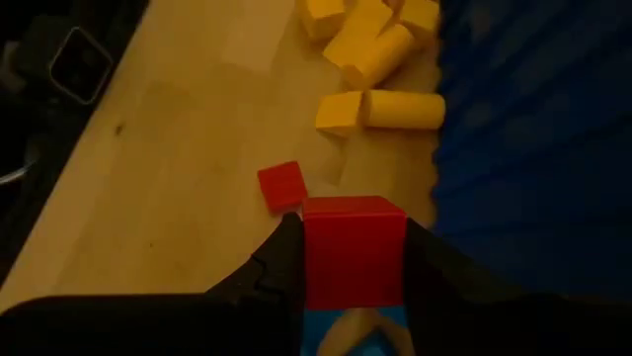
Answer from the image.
So how far away from us is the red block at (354, 247) in this picture? Answer in a sentence.
=> The red block at (354, 247) appears at a camera distance of 9.2 cm.
Taking 10 cm as the threshold, is the point at (42, 239) beyond it from the camera? (yes/no)
=> Yes.
When you look at this photo, can you tell me which of the two, the point at (209, 107) or the point at (597, 117), is positioned farther away from the camera that took it? Answer in a sentence.
=> Between the point at (209, 107) and the point at (597, 117), the greater distance from the camera belongs to the point at (209, 107).
What's the camera's distance to the point at (277, 141)? Answer in a sentence.
=> The distance between the lens and the point at (277, 141) is 26.0 cm.
What's the z-distance of the point at (361, 92) from the camera? Answer in a sentence.
=> The photo places the point at (361, 92) at a depth of 24.8 cm.
How far off is the point at (39, 214) from whoever took this picture? Answer in a sentence.
=> The camera is separated from the point at (39, 214) by 23.1 cm.
Estimate how far from the lens the point at (179, 198) is. Answer in a sentence.
=> The camera is separated from the point at (179, 198) by 24.3 cm.
Next, the distance between the point at (42, 239) and the red block at (354, 247). Answer in a sentence.
=> From the point at (42, 239) to the red block at (354, 247) it is 24.8 cm.
